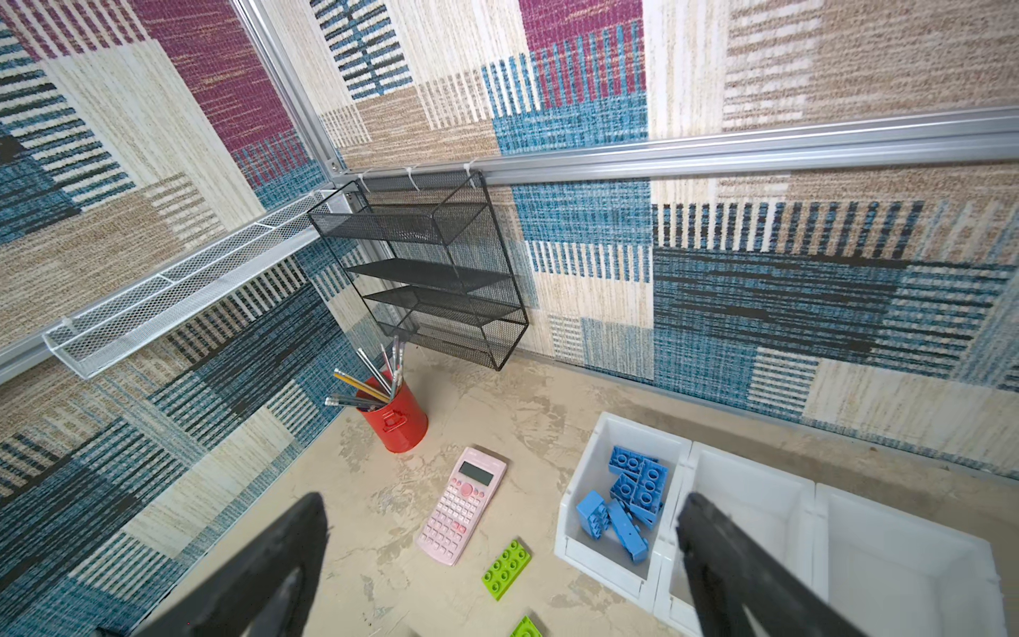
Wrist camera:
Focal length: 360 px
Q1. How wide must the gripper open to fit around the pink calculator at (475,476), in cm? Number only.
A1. 7.0

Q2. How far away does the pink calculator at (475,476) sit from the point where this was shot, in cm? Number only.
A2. 57.5

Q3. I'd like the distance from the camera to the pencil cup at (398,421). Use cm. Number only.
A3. 63.1

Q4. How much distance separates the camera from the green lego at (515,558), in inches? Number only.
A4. 18.8

